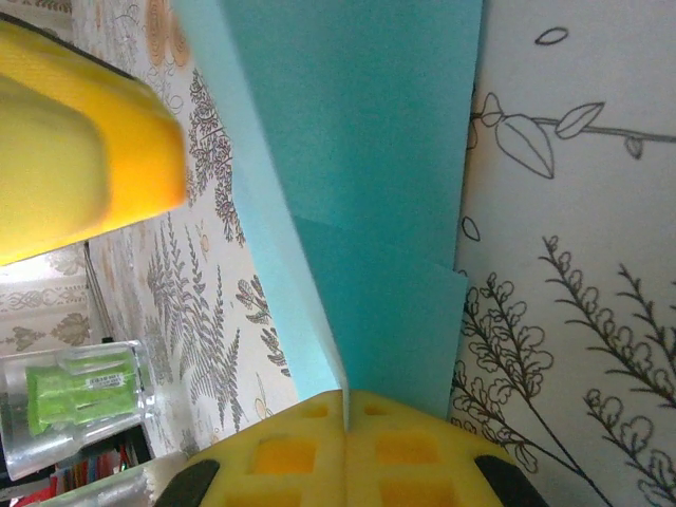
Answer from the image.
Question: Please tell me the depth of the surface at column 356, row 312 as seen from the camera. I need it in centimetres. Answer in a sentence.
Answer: The distance between the camera and the surface at column 356, row 312 comes out to 8.1 centimetres.

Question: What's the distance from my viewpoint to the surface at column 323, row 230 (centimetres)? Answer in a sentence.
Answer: The image puts the surface at column 323, row 230 at a depth of 7.9 centimetres.

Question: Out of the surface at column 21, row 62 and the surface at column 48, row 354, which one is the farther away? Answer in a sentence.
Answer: Between the surface at column 21, row 62 and the surface at column 48, row 354, the greater distance from the camera belongs to the surface at column 48, row 354.

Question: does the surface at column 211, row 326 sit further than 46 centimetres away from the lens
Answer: No

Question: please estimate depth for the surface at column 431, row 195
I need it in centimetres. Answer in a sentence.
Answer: The estimated depth of the surface at column 431, row 195 from the camera is 7.2 centimetres.

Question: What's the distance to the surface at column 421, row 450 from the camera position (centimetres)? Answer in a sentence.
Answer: Measured from the camera, the surface at column 421, row 450 is 7.0 centimetres away.

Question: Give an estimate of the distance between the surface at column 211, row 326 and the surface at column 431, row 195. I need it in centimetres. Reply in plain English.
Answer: Straight-line distance, the surface at column 211, row 326 to the surface at column 431, row 195: 14.2 centimetres.

